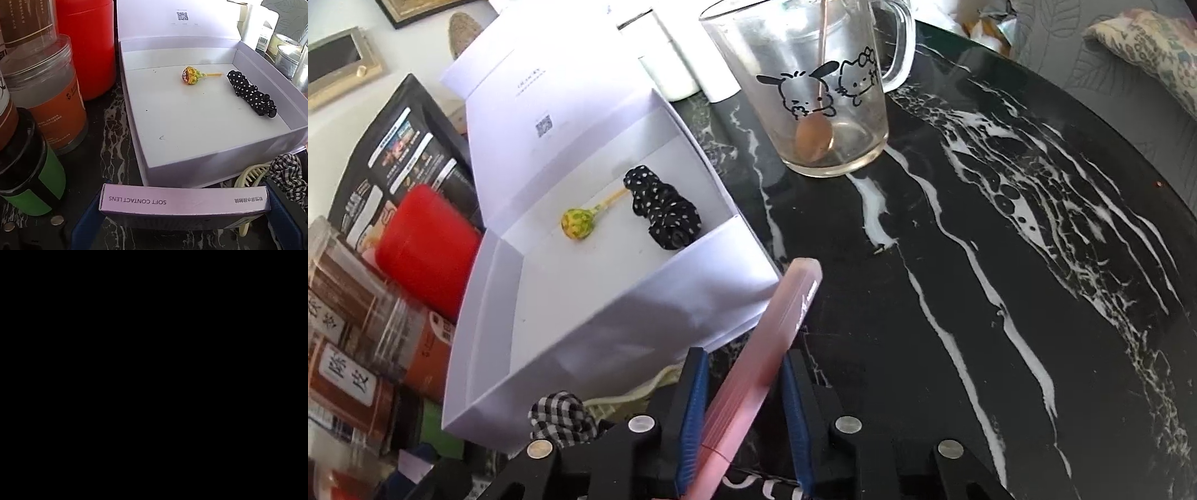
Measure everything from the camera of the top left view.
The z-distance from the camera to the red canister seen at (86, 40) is 197 millimeters.
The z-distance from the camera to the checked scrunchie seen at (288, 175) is 124 millimeters.
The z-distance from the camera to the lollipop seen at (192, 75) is 271 millimeters.
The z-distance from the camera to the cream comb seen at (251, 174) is 163 millimeters.
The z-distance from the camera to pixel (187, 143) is 211 millimeters.
